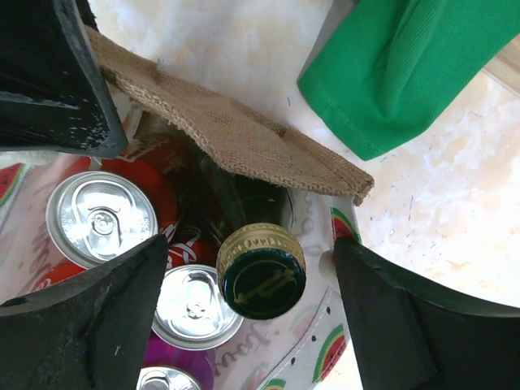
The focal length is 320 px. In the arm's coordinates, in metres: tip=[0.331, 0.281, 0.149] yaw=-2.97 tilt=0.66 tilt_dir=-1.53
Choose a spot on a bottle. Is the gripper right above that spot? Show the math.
Bottle: at (261, 262)
Going straight down, the gripper lands at: (251, 240)
Offset right in the picture ~ 0.000 m
Offset up in the picture ~ 0.009 m (as if seen from straight overhead; perspective puts the point's pixel below the landing spot)
Picture right, in the arm's axes = (cos(yaw), sin(yaw)) = (cos(-2.97), sin(-2.97)) = (-0.985, -0.171)
Picture up, in the arm's axes = (-sin(yaw), cos(yaw)) = (0.171, -0.985)
Move = offset right * picture right + offset up * picture up = 0.000 * (-0.985, -0.171) + 0.009 * (0.171, -0.985) = (0.002, -0.009) m
New position = tip + move = (0.331, 0.281) + (0.002, -0.009) = (0.333, 0.272) m
Length of the move = sqrt(0.002**2 + (-0.009)**2) = 0.009 m
Lined up (within 0.02 m)? 0.009 < 0.02, so yes
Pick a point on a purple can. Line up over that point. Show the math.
Purple can: at (161, 353)
Going straight down, the gripper lands at: (251, 240)
Offset right in the picture ~ -0.051 m
Offset up in the picture ~ -0.080 m
Picture right, in the arm's axes = (cos(yaw), sin(yaw)) = (cos(-2.97), sin(-2.97)) = (-0.985, -0.171)
Picture up, in the arm's axes = (-sin(yaw), cos(yaw)) = (0.171, -0.985)
Move = offset right * picture right + offset up * picture up = -0.051 * (-0.985, -0.171) + (-0.080) * (0.171, -0.985) = (0.037, 0.088) m
New position = tip + move = (0.331, 0.281) + (0.037, 0.088) = (0.368, 0.369) m
Length of the move = sqrt(0.037**2 + 0.088**2) = 0.095 m
Lined up already (within 0.02 m)? 0.095 >= 0.02, so no
